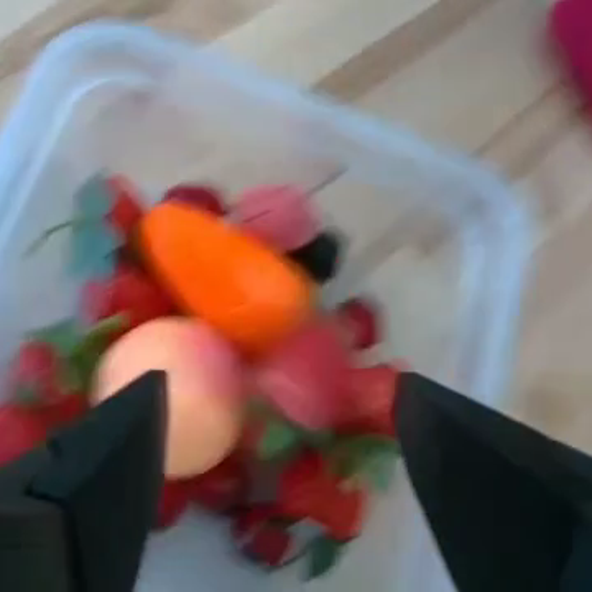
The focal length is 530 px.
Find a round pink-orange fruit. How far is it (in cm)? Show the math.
Pixel: (181, 387)
Opposite edges: (123, 337), (231, 445)
Size in pixels = √((231 - 123)² + (445 - 337)²) = 153 px
True size ≈ 5.8 cm
Depth = focal length × true size / size in pixels = 530 × 5.8 / 153 = 20.1 cm
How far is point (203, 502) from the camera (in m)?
0.22
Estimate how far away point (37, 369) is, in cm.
20.8
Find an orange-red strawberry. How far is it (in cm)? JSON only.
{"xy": [135, 296], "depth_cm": 21.4}
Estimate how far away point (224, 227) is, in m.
0.21
